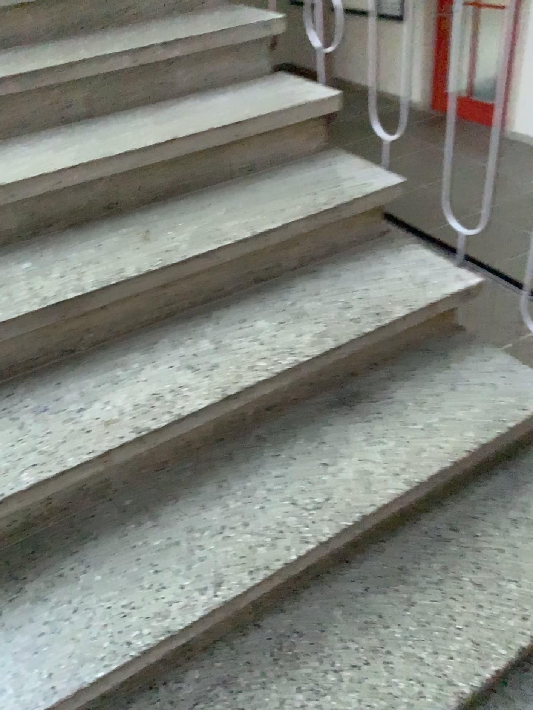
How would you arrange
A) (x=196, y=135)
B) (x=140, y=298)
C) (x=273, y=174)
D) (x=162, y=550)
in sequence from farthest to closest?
(x=273, y=174) > (x=196, y=135) > (x=140, y=298) > (x=162, y=550)

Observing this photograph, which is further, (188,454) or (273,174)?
(273,174)

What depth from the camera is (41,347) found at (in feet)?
4.36

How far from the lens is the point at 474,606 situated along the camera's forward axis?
1.16 meters

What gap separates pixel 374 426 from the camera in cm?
135

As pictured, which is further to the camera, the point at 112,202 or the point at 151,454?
the point at 112,202

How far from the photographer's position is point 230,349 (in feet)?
4.42

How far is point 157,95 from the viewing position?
175 centimetres

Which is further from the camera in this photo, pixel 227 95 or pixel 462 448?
pixel 227 95

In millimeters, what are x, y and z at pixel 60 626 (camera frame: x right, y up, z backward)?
(-354, -468, -1044)

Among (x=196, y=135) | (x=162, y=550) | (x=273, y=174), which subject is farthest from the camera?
(x=273, y=174)

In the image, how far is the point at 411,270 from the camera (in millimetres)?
1556

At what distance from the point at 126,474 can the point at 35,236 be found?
0.66m

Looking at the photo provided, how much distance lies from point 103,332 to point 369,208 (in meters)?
0.77

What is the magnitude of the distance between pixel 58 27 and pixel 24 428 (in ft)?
4.31

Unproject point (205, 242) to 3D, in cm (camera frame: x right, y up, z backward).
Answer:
(-14, 27, -141)

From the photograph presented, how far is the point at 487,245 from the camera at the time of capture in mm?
4320

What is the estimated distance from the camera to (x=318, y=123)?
5.77 feet

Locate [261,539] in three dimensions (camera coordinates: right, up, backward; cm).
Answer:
(-1, -35, -115)

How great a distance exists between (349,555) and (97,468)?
547mm

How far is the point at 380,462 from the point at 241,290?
565mm

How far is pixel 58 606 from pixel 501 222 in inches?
169

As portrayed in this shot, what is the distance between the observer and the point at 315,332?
1.38m
